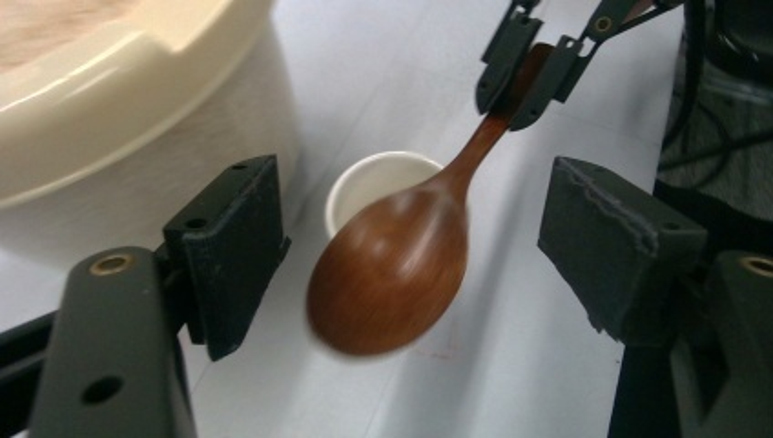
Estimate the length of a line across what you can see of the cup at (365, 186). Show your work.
True size ≈ 5.2 cm
Endpoints: (324, 213), (418, 154)
Apparent size = √((418 − 324)² + (213 − 154)²) = 111 px
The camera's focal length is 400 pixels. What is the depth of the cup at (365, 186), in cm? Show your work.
Depth = focal length × true size / apparent size = 400 × 5.2 / 111 = 18.7 cm
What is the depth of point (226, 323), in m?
0.08
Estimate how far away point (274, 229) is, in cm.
10.5
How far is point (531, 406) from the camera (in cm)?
20.0
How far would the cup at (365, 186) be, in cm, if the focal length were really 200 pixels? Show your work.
Depth = focal length × true size / apparent size = 200 × 5.2 / 111 = 9.4 cm
